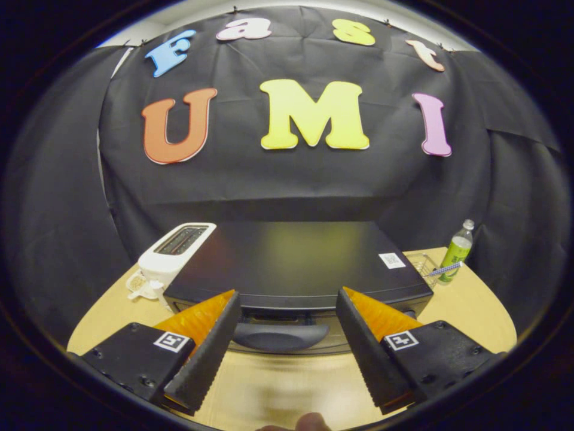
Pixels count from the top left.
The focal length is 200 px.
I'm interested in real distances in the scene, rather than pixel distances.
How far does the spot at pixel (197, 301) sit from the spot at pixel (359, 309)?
0.147 m
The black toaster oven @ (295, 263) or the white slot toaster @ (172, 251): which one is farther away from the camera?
The white slot toaster
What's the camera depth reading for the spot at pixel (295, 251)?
0.253 m
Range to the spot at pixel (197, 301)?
0.159 m
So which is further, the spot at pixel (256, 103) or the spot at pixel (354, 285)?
The spot at pixel (256, 103)
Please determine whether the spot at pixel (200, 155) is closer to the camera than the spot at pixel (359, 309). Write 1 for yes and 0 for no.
0
